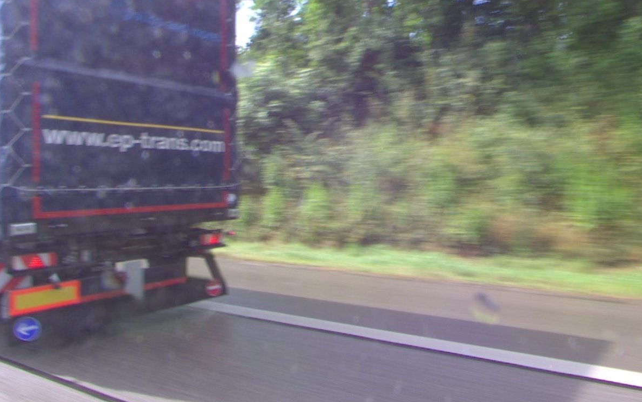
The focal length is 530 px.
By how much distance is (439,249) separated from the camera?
447 inches

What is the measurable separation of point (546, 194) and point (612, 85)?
4703 millimetres

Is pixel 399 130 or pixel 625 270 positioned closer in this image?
pixel 625 270

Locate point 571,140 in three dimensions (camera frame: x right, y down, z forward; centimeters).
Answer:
(581, -132, 1181)

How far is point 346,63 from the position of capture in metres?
17.8

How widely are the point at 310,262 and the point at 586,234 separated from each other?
541cm

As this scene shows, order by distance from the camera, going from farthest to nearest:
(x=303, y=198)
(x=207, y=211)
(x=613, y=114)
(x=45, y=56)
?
(x=303, y=198) → (x=613, y=114) → (x=207, y=211) → (x=45, y=56)

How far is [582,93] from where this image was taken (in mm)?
11533

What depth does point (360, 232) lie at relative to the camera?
484 inches

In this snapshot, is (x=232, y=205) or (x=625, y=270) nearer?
(x=232, y=205)

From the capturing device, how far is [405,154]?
14441mm

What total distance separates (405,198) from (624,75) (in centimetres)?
640

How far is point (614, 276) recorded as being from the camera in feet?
25.9

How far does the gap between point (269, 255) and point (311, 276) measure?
2.84m

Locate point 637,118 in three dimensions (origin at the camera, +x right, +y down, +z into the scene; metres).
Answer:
(7.28, -1.80, 11.55)

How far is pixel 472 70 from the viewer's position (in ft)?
52.1

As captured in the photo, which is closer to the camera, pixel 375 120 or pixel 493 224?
pixel 493 224

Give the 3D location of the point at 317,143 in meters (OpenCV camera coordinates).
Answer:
(-0.09, -1.77, 17.21)

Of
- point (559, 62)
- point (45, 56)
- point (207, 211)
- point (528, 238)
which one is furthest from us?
point (559, 62)

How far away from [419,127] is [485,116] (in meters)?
2.02

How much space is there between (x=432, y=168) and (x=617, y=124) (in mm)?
4482

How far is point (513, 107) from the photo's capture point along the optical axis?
1374 centimetres

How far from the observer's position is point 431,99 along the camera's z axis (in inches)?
643
